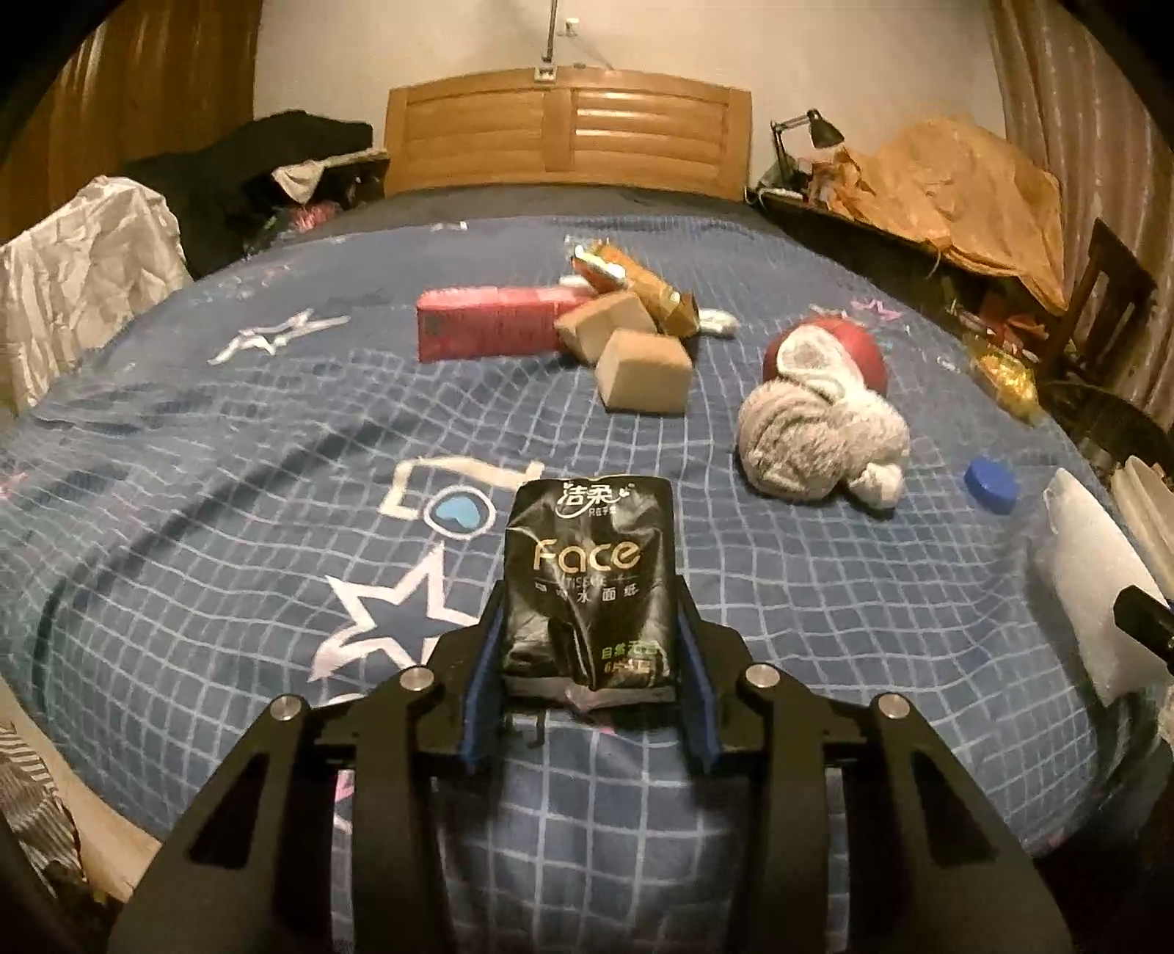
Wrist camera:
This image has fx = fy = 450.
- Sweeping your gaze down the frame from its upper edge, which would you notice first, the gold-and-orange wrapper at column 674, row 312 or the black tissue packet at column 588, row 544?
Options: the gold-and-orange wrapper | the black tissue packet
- the gold-and-orange wrapper
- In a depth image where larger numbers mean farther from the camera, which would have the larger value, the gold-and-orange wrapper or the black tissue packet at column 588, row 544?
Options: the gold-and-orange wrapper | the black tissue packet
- the gold-and-orange wrapper
